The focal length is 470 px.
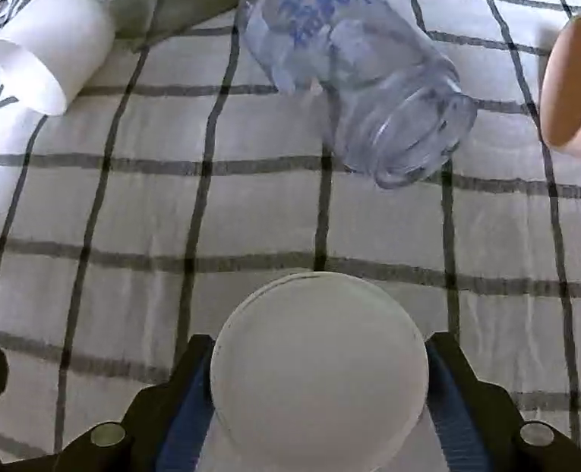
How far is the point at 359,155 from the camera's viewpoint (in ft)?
0.617

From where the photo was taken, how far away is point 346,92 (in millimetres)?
176

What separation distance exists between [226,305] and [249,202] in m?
0.052

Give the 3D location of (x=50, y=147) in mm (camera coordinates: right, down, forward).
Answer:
(-148, -53, 257)

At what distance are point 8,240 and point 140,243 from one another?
9.0 cm

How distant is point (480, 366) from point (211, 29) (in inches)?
10.06

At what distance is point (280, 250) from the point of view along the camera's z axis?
8.57 inches

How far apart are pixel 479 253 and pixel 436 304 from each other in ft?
0.108

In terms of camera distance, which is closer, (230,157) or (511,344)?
(511,344)

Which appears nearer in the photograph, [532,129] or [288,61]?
[288,61]

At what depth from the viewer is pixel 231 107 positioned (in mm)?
254

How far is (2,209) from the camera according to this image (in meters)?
0.246

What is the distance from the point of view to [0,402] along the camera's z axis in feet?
0.659

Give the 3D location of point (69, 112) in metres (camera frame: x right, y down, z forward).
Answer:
(-0.142, -0.077, 0.267)

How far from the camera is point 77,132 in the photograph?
0.260 metres

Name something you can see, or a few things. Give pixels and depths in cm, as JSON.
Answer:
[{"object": "grey houndstooth sleeve", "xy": [318, 379], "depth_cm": 10.2}]

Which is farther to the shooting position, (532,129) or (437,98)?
(532,129)

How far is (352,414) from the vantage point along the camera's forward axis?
0.326 feet
